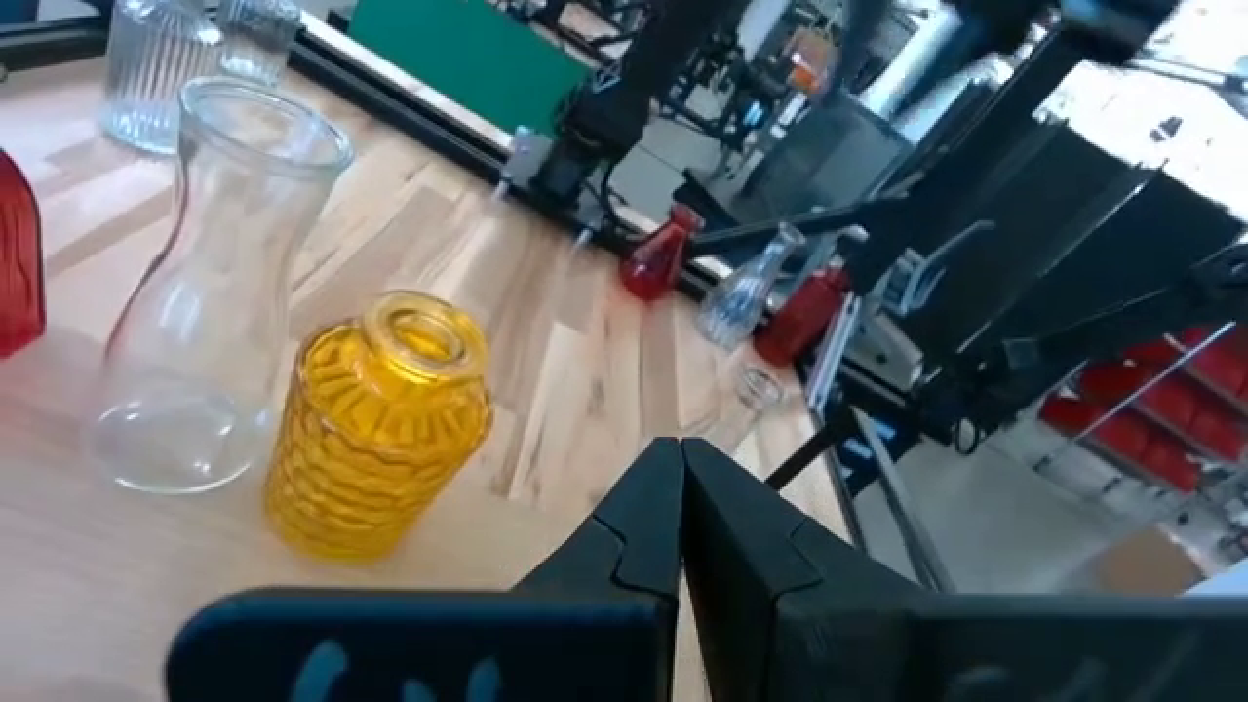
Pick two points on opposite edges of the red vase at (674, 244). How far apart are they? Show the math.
Actual size ≈ 10.8 cm
Edge pixels: (632, 293), (699, 217)
Apparent size = sqrt((699 - 632)^2 + (293 - 217)^2) = 101 px
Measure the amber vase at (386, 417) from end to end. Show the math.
Actual size ≈ 10.7 cm
Edge pixels: (353, 557), (417, 292)
Apparent size = sqrt((417 - 353)^2 + (557 - 292)^2) = 273 px
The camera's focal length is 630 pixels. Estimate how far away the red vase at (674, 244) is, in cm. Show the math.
Depth = focal length * actual size / apparent size = 630 * 10.8 / 101 = 67.4 cm
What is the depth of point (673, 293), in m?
0.759
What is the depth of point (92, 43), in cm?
48.2
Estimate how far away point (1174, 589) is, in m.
2.915
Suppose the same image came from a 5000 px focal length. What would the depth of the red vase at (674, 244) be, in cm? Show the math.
Depth = focal length * actual size / apparent size = 5000 * 10.8 / 101 = 534.7 cm
